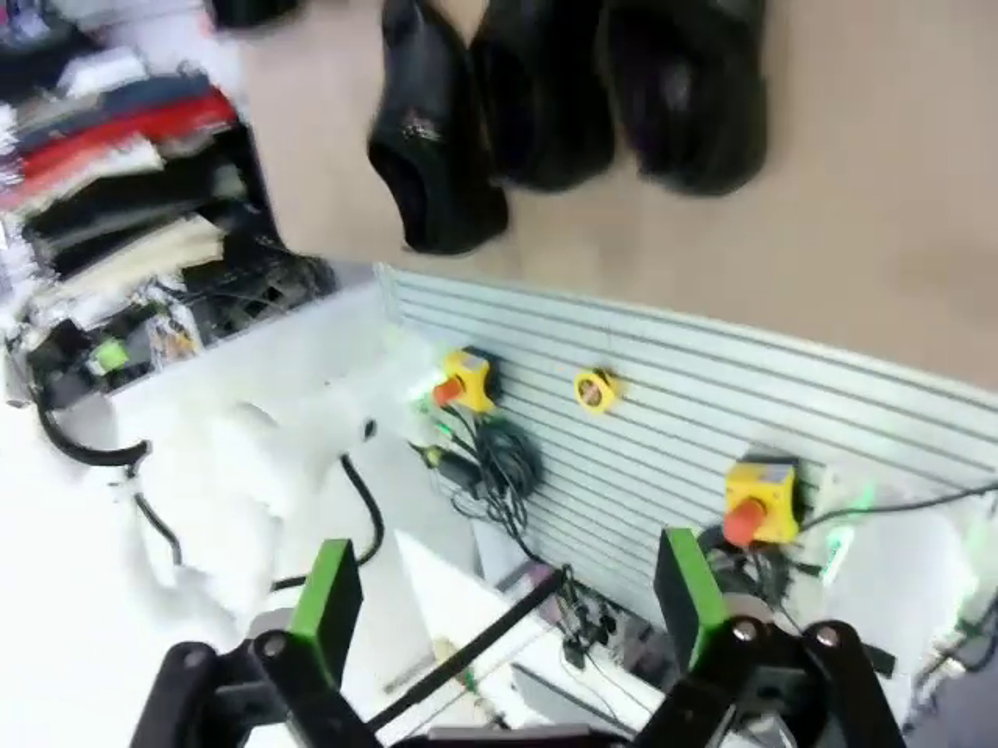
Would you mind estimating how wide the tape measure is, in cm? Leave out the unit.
5.6
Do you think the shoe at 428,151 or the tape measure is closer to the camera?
shoe
